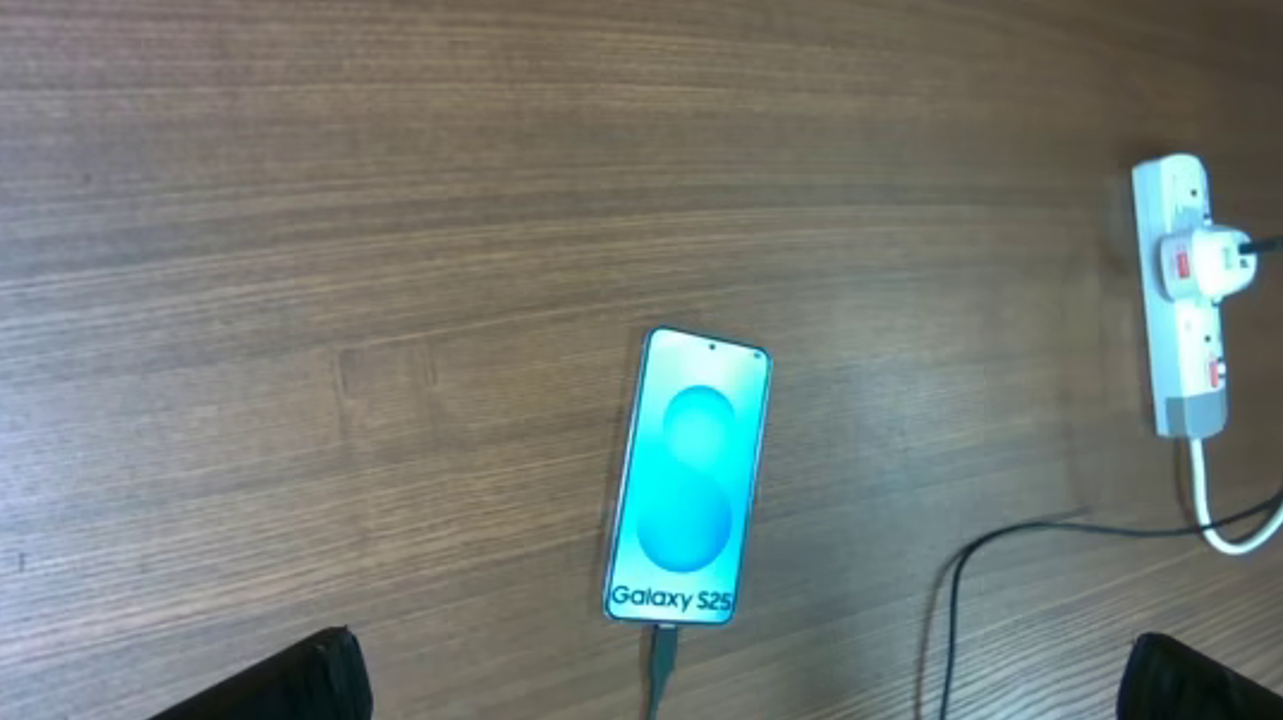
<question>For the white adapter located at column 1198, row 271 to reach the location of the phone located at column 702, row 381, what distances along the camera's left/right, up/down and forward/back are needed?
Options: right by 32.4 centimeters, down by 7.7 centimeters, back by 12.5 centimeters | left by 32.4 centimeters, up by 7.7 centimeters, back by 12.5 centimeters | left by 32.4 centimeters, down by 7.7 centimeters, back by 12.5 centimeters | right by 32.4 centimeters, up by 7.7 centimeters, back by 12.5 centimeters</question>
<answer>left by 32.4 centimeters, down by 7.7 centimeters, back by 12.5 centimeters</answer>
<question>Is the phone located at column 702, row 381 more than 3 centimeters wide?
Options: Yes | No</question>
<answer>Yes</answer>
